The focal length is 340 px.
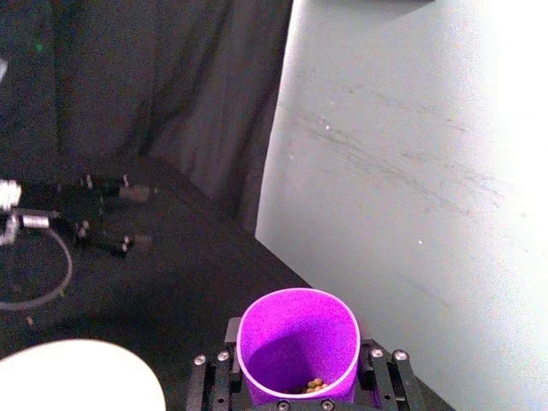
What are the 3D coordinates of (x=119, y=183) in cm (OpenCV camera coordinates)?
(-18.8, -2.7, 41.0)

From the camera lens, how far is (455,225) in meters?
0.633

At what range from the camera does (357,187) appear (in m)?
0.777

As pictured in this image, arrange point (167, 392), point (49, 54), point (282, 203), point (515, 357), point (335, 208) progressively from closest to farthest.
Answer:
point (167, 392) → point (515, 357) → point (49, 54) → point (335, 208) → point (282, 203)

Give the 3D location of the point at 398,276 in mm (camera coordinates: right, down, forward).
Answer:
(272, 152, 731)

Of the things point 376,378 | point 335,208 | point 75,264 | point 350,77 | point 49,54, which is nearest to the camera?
point 376,378

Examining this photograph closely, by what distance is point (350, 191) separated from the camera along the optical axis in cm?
79.2

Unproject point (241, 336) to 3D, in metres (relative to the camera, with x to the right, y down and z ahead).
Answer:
(-0.013, 0.056, 0.144)

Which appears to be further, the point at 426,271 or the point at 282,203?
the point at 282,203

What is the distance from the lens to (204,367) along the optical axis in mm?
133

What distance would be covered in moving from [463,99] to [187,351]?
0.603m

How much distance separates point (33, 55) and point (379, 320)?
89.6cm

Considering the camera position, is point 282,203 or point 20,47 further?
point 282,203

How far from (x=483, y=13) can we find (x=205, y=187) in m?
0.716

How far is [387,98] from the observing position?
0.700 meters

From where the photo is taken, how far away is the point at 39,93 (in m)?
0.654

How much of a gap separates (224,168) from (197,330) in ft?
1.909

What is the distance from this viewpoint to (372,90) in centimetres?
72.3

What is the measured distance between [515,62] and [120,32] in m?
0.724

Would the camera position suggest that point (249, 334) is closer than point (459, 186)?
Yes

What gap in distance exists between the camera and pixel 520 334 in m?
0.580

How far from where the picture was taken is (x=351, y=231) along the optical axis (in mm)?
805

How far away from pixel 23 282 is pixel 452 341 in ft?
2.387
